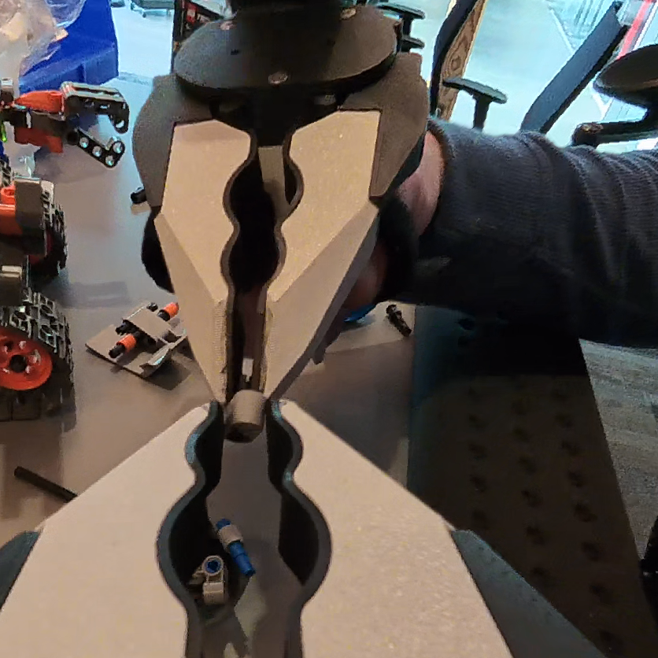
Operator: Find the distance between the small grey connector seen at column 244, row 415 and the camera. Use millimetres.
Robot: 140mm
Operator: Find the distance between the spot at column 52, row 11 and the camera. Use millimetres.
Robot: 467mm
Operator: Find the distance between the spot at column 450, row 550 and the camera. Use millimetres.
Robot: 89mm
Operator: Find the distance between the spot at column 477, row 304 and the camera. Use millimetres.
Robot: 364mm
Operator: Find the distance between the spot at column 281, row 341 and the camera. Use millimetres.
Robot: 158mm
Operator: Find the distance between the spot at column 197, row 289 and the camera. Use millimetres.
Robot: 166mm
